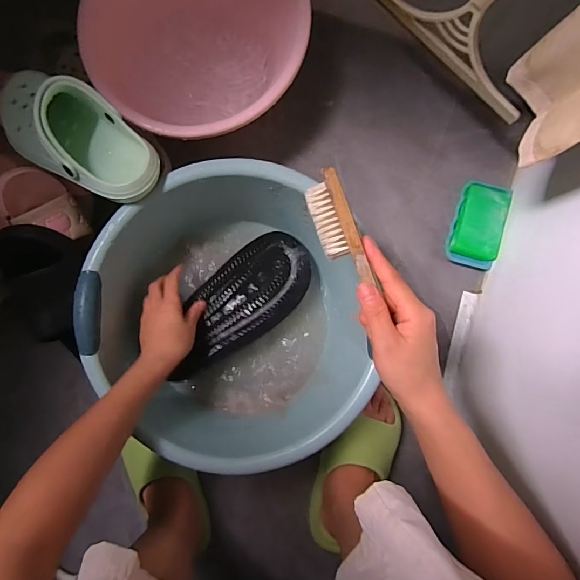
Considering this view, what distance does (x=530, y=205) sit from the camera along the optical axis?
0.612 meters

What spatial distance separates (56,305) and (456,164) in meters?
0.637

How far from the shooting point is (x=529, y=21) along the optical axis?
0.563m

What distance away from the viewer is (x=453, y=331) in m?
0.663

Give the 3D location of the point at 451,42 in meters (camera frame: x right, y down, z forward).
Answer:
(0.187, -0.298, 0.527)

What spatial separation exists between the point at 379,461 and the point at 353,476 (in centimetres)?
4.3

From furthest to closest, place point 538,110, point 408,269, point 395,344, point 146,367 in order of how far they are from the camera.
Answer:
1. point 408,269
2. point 538,110
3. point 146,367
4. point 395,344

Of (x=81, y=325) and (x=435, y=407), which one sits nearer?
(x=435, y=407)

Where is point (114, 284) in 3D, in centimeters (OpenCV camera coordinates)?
(-22.8, -0.8, 47.8)

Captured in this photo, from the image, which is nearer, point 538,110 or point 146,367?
point 146,367

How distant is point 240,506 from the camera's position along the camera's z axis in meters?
0.589

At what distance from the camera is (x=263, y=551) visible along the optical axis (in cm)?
60.2

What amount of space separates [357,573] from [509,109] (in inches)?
21.56

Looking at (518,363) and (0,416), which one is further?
(0,416)

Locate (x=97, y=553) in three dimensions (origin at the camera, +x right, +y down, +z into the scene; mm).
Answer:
(-143, 197, 267)

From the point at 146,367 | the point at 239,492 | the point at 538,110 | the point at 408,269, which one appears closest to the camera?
the point at 146,367

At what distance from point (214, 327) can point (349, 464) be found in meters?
0.267

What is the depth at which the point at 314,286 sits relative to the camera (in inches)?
24.70

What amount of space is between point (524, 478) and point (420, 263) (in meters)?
0.314

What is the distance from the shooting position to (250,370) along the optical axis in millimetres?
603

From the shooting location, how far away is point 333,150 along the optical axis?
0.652 meters

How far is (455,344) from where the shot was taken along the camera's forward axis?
0.665 meters

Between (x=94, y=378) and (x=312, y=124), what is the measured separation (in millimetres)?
508
